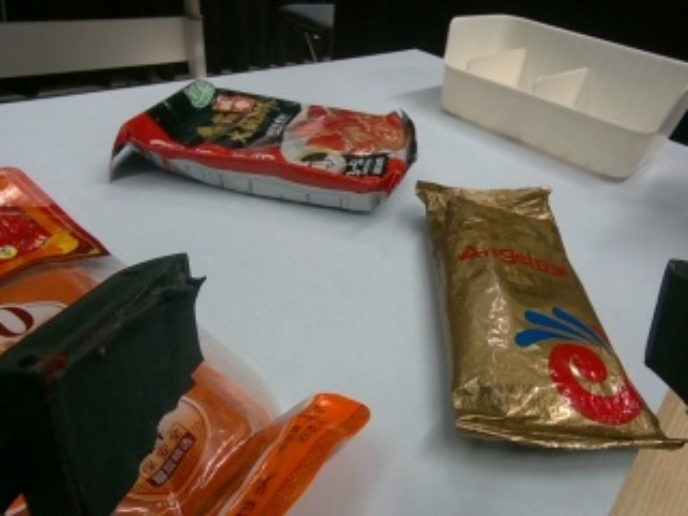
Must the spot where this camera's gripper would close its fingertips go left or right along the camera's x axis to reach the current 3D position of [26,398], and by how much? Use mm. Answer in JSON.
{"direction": "left", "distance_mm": 54}

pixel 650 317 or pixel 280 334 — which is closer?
pixel 280 334

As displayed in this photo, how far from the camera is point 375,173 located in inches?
11.93

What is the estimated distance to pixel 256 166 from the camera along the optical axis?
31.1 centimetres

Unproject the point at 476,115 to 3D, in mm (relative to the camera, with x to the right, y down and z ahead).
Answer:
(138, -149, 476)

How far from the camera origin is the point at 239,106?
0.401m

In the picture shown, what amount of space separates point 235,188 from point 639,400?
26.3 centimetres

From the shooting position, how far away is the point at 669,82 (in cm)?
44.0

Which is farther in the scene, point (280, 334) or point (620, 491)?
point (280, 334)

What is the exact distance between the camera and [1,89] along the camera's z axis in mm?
1744

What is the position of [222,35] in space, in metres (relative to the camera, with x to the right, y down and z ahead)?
(-0.591, -1.091, 2.330)

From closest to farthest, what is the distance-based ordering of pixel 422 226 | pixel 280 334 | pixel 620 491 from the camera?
pixel 620 491 < pixel 280 334 < pixel 422 226

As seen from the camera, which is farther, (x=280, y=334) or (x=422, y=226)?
(x=422, y=226)

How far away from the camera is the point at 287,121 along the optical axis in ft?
1.245

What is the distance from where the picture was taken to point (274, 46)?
8.203 ft

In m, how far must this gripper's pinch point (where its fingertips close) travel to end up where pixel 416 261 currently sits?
0.175

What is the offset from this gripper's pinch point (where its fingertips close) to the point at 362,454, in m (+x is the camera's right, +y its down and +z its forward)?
(-0.011, 0.069, 0.068)

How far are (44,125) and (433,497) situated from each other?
0.388m

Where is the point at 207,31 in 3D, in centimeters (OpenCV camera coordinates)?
(-64.9, -108.7, 228.2)

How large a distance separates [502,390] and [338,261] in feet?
0.415

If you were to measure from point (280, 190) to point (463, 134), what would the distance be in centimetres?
23.2

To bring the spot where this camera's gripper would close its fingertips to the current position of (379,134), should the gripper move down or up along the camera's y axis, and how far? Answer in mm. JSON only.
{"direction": "up", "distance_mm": 99}

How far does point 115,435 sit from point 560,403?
16.8 cm

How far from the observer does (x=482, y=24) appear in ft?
1.637

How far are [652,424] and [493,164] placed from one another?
0.912 ft

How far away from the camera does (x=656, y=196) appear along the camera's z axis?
39.9cm

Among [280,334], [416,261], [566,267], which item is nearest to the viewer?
[280,334]
